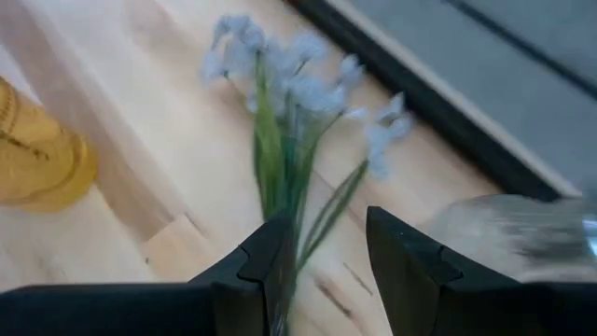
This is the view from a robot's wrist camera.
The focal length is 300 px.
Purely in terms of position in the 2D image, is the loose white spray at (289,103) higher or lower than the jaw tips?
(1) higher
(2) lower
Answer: 1
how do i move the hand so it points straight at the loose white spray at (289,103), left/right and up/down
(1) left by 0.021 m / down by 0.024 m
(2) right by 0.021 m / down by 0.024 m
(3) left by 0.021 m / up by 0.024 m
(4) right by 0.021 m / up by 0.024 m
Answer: 3
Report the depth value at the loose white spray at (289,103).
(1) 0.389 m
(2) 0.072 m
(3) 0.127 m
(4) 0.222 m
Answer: 4
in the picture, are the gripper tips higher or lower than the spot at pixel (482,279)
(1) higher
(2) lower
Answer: 1
